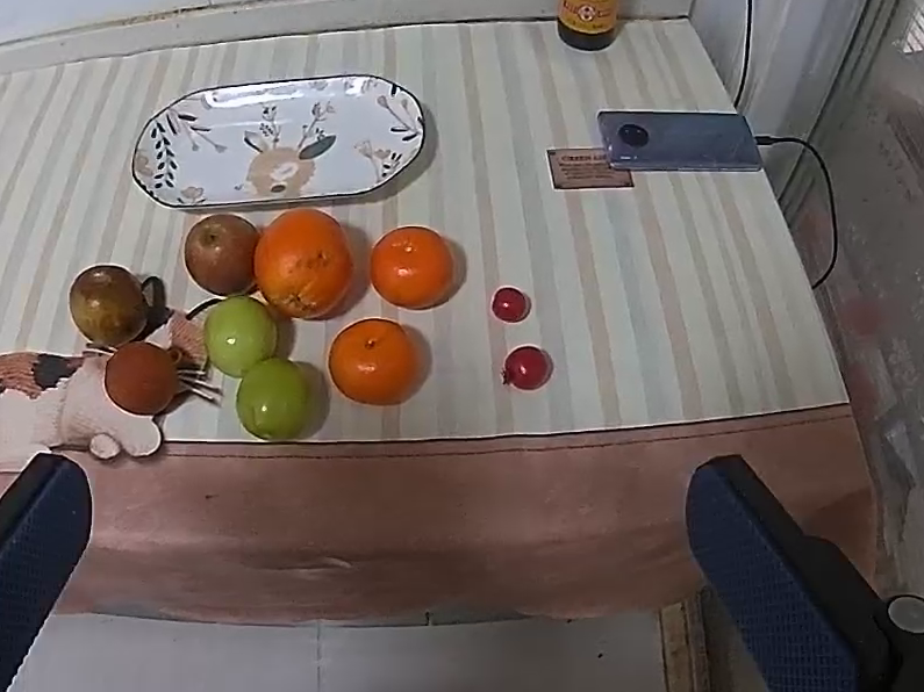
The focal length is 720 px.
Input: Between the green apple near (273,396) and the large orange near (306,269), which one has the shorter length in reality?
Output: The green apple.
Input: Using the large orange near (306,269) as the anchor, which vertical direction in the image is the green apple near (273,396)? Answer up or down.
Output: Down.
Input: Centring the green apple near (273,396) horizontally in the frame: does it need to travel right or left?
Output: Right.
